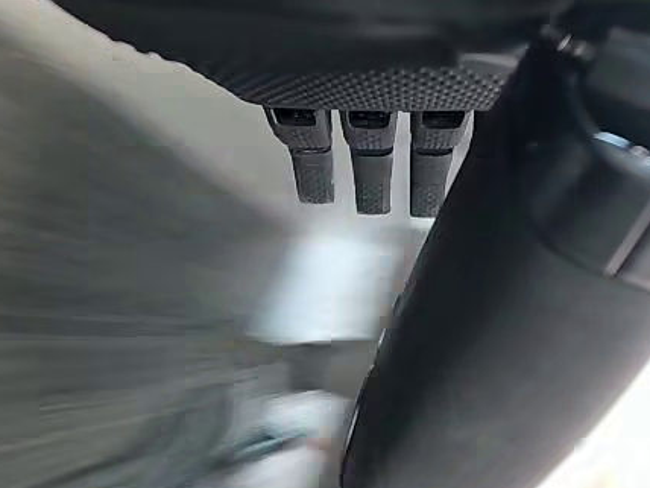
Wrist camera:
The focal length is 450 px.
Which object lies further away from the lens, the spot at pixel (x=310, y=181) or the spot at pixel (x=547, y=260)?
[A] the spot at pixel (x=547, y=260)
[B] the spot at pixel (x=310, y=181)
[B] the spot at pixel (x=310, y=181)
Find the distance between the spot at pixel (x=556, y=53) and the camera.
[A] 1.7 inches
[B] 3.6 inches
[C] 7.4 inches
[A] 1.7 inches
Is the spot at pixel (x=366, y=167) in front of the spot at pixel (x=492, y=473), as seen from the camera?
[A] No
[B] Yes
[A] No
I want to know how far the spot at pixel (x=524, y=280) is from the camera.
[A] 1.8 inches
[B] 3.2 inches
[A] 1.8 inches
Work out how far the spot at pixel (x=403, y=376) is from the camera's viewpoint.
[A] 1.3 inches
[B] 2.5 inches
[B] 2.5 inches
